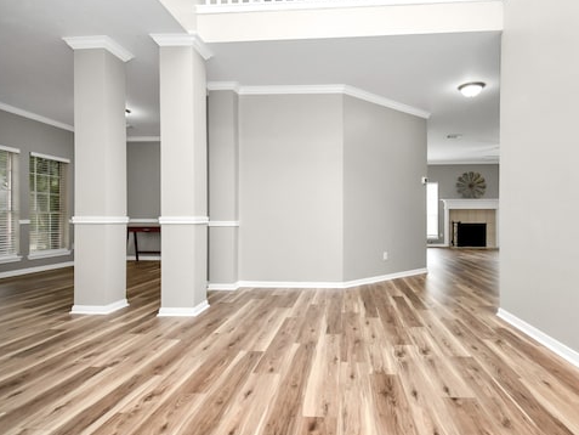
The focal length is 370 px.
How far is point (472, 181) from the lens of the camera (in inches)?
411

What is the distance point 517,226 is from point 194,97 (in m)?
2.93

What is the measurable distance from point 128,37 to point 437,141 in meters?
6.32

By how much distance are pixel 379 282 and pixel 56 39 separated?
4348 mm

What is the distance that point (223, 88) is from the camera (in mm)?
4483

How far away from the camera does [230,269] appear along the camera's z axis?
4.49 m

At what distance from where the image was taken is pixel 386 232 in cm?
508

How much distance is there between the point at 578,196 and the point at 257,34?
2852 millimetres

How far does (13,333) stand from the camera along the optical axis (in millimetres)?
2970

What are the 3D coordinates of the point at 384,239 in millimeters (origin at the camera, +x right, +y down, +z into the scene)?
(1326, 311, 5051)

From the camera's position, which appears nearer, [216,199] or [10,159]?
[216,199]

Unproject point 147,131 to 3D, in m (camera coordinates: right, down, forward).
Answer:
(-2.65, -1.62, 7.22)

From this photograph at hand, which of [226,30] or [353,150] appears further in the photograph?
[353,150]

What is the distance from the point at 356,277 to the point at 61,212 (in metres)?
5.62

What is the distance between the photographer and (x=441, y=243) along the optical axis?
1075 centimetres

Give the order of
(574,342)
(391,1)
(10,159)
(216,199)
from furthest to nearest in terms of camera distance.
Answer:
(10,159) > (216,199) > (391,1) > (574,342)

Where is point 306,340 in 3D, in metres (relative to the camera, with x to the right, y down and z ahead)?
(0.13, 0.87, 2.60)

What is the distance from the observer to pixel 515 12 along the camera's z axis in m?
2.78

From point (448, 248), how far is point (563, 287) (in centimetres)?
862

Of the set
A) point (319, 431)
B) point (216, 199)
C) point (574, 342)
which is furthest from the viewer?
point (216, 199)

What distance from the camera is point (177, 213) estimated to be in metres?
3.39

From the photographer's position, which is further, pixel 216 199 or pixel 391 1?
pixel 216 199

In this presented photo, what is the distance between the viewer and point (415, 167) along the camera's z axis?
5.53 m
